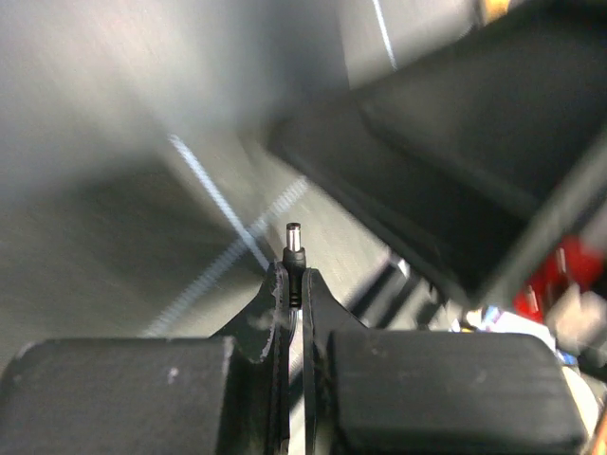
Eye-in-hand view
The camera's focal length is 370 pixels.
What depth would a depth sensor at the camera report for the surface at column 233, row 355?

37mm.

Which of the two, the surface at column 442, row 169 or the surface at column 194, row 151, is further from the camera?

The surface at column 194, row 151 is farther.

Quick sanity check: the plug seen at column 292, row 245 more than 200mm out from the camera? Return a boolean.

False

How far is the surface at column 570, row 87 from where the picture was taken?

70mm or so.

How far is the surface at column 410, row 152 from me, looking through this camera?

Roughly 89mm.

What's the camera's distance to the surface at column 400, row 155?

91mm.

